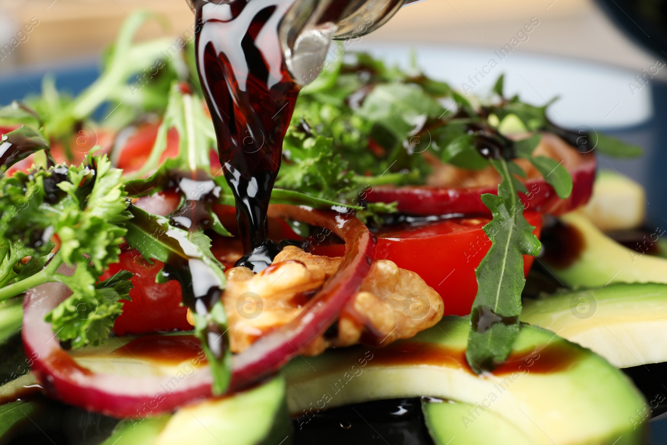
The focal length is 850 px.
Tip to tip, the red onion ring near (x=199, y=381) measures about 1.9 inches.
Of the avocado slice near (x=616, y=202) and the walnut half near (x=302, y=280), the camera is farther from the avocado slice.
